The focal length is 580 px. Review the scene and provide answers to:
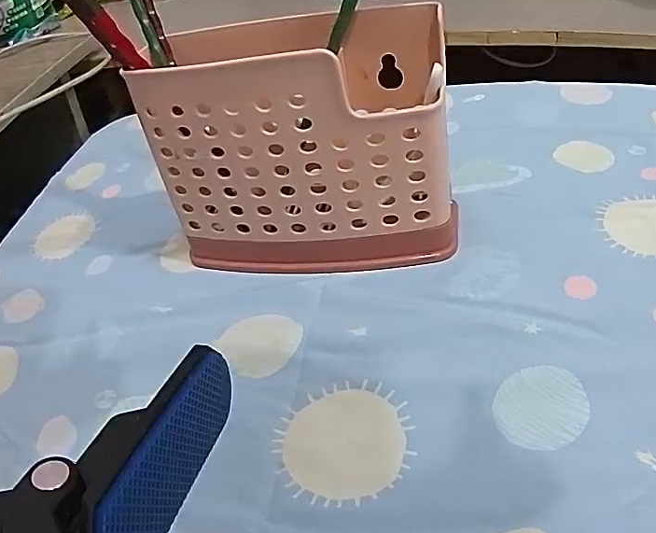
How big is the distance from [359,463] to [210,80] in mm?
207

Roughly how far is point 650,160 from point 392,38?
226 millimetres

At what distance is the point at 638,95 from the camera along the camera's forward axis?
0.462 meters

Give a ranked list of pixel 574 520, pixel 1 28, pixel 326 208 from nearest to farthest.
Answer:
1. pixel 574 520
2. pixel 326 208
3. pixel 1 28

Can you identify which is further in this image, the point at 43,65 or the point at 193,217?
the point at 43,65

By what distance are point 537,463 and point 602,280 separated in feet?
0.415

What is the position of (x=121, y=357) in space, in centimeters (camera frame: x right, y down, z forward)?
(-13.3, 5.9, 35.1)

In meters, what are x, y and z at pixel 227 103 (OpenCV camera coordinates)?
(-0.057, -0.086, 0.303)

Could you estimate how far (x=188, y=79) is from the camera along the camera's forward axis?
29.8 centimetres

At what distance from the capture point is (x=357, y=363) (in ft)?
1.016

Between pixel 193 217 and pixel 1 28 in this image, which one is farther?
pixel 1 28

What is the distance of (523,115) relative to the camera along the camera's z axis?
46.2 cm

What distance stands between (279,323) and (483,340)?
0.392 ft

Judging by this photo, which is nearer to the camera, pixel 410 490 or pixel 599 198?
pixel 410 490

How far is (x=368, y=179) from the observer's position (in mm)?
324

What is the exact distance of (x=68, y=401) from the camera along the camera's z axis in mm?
331

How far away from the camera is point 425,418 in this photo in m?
0.277

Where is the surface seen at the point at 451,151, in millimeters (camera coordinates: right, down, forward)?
(96, -90, 440)

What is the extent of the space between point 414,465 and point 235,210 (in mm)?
188

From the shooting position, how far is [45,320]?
1.274ft

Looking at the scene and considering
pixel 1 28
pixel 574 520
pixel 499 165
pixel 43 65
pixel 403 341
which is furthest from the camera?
pixel 1 28

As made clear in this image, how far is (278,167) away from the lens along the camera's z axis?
1.085 ft

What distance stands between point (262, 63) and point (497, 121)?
256mm
